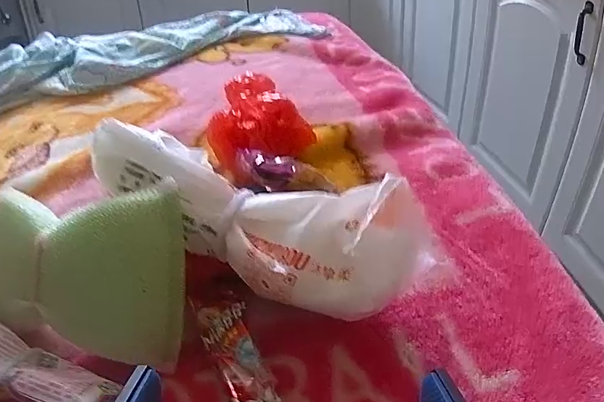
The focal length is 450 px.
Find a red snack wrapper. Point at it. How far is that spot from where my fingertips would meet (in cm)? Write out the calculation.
Where the fingertips would meet: at (295, 386), depth: about 12.9 cm
Red snack wrapper: at (216, 302), depth: about 22.0 cm
Ahead = object depth - fingertip depth = 22.0 - 12.9 = 9.1 cm
Right of the fingertips: about -3.9 cm
Down from the fingertips: about -1.7 cm
Distance = sqrt(ahead^2 + right^2 + down^2) = sqrt(9.1^2 + (-3.9)^2 + (-1.7)^2) = 10.0 cm
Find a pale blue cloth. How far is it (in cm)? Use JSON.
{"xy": [47, 67], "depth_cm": 52.5}
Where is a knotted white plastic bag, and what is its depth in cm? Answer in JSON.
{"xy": [325, 253], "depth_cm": 18.3}
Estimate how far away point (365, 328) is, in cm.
22.4
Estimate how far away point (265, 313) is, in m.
0.234
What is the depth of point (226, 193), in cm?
20.7
